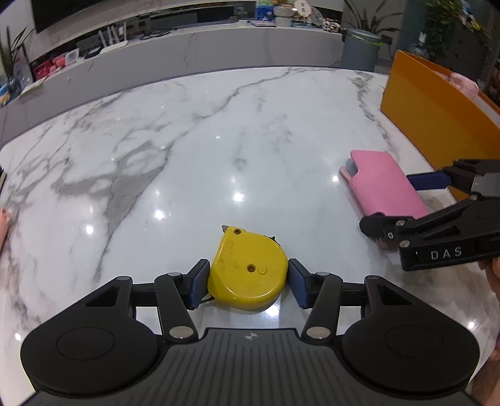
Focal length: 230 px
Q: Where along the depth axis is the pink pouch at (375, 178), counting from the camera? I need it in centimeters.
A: 19.7cm.
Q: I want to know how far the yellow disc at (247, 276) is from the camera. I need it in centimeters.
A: 14.0cm.
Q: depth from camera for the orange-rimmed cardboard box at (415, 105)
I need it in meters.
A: 0.248m.
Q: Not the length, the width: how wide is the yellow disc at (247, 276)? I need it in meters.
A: 0.047m.
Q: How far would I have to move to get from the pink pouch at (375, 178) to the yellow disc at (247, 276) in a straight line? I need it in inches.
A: 5.9in.
